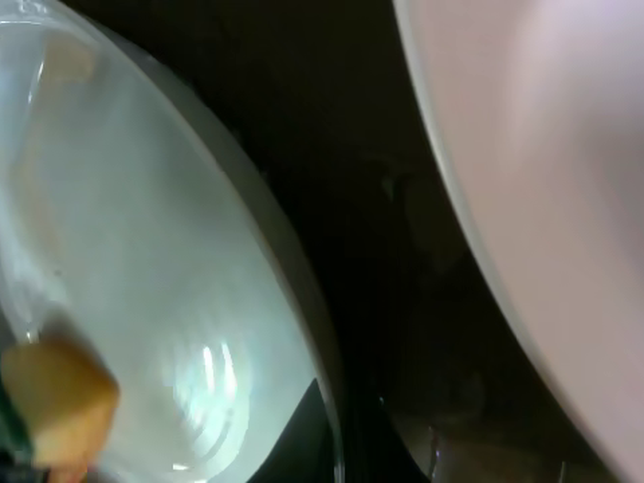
Which is the far one, point x=224, y=377 or point x=83, y=396? -> Point x=83, y=396
If you measured from the camera, how much farther would point x=161, y=376 be than point x=204, y=146 (centimeters)? Roughly is fine. -> 4 centimetres
I'd like to know the distance between point x=224, y=377 and point x=372, y=231. Measure in centimeters. Roughly is fine. -> 7 centimetres
